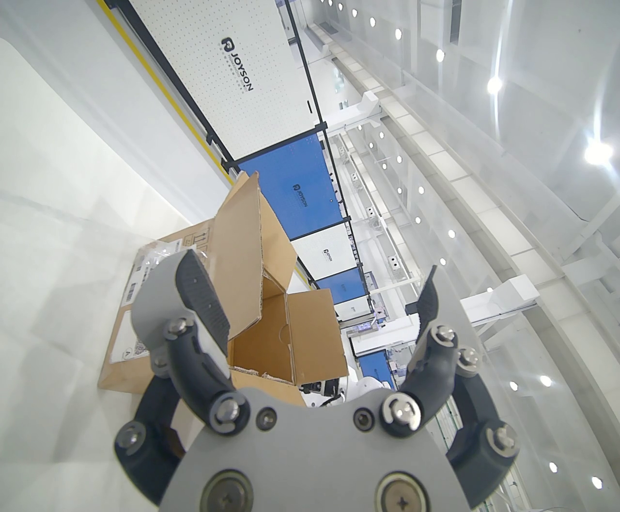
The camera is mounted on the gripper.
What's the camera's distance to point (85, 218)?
33.2 centimeters.
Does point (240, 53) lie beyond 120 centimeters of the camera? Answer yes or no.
Yes.
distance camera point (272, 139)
232.0 centimeters.
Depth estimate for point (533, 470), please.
497.3 centimeters.
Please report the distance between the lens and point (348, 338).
600.9 centimeters.
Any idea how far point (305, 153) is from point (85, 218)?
241.1 centimeters.
